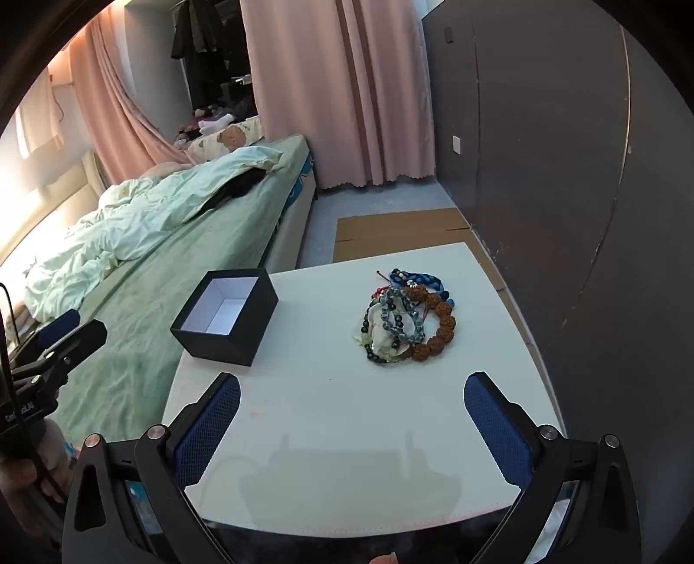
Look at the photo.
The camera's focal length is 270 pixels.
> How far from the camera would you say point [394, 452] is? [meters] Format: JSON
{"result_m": 0.209}
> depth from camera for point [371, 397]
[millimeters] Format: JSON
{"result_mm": 254}
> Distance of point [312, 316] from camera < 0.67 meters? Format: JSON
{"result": true}
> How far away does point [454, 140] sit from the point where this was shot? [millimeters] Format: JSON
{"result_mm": 1144}
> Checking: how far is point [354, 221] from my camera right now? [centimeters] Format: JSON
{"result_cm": 140.3}
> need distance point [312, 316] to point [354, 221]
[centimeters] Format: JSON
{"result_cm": 114.9}
